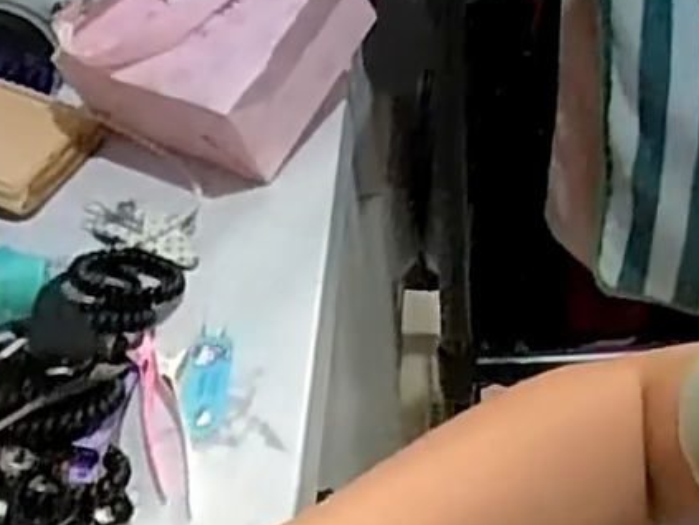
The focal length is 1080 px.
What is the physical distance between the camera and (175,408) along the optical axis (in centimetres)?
44.6

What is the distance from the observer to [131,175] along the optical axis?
57.1 centimetres

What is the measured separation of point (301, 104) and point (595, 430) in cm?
25.2

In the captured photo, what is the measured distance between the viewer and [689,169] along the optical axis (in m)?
0.949

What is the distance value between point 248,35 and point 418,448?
0.240 meters

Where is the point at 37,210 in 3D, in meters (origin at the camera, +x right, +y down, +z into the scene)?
(-0.160, -0.027, 0.554)

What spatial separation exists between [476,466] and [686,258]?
0.691 metres

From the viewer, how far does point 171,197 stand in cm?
55.0

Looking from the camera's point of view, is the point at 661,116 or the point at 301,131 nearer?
the point at 301,131

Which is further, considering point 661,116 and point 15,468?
point 661,116

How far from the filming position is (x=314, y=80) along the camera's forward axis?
577 mm

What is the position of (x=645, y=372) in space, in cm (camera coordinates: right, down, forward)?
(11.3, 4.2, 41.5)

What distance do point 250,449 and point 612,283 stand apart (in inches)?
25.51

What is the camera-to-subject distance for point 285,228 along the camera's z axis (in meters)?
0.551

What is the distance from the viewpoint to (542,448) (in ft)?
1.233

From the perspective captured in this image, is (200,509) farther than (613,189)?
No

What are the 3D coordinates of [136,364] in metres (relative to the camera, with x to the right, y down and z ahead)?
(-0.090, 0.043, 0.459)

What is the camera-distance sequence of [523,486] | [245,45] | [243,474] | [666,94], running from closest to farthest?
[523,486]
[243,474]
[245,45]
[666,94]

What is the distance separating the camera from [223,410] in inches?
17.57

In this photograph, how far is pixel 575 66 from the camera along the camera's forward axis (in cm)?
91.2

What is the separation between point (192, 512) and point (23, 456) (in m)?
0.065

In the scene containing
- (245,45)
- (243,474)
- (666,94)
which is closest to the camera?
(243,474)

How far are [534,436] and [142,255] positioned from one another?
0.220 meters
